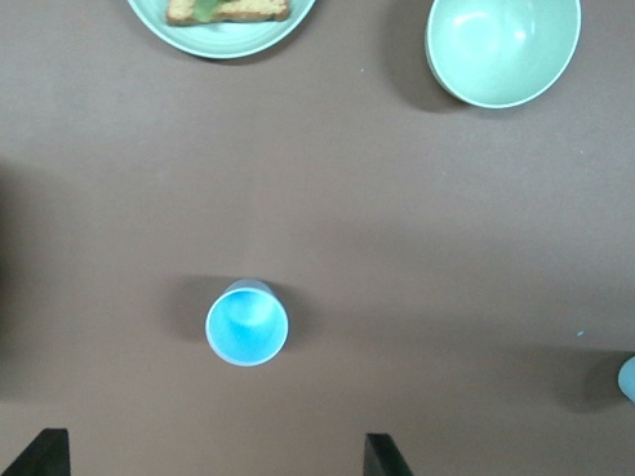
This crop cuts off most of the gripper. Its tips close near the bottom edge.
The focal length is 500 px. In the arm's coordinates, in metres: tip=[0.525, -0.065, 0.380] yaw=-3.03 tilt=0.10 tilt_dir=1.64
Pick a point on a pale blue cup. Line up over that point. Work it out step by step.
Pale blue cup: at (247, 324)
Where the gripper would land: (241, 261)
Error right in the picture ≈ 0.005 m
Error up in the picture ≈ -0.070 m
Picture right, in the arm's axes = (cos(yaw), sin(yaw)) = (cos(-3.03), sin(-3.03)) = (-0.994, -0.111)
Picture up, in the arm's axes = (-sin(yaw), cos(yaw)) = (0.111, -0.994)
Move = error right · picture right + error up · picture up = 0.005 · (-0.994, -0.111) + (-0.070) · (0.111, -0.994) = (-0.013, 0.069) m
Target = tip + move = (0.525, -0.065) + (-0.013, 0.069) = (0.512, 0.004) m
Distance to move = √((-0.013)² + 0.069²) = 0.070 m
Lined up before moving (within 0.02 m)? 0.070 ≥ 0.02, so no
